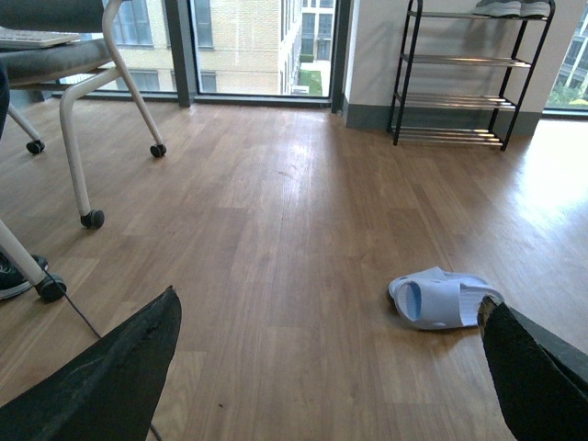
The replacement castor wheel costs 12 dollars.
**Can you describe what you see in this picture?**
I see a room with a wooden-looking floor, a crumpled white item lying on it, chair legs on castors to the left, and a dark metal rack near large windows at the back.

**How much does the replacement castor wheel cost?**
The replacement castor wheel costs 12 dollars.

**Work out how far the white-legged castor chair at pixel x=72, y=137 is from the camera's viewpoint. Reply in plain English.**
The distance from the camera to the white-legged castor chair at pixel x=72, y=137 is 0.92 meters.

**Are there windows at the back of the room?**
Yes, there are.

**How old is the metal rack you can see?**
I can't tell the rack's age from a photo.

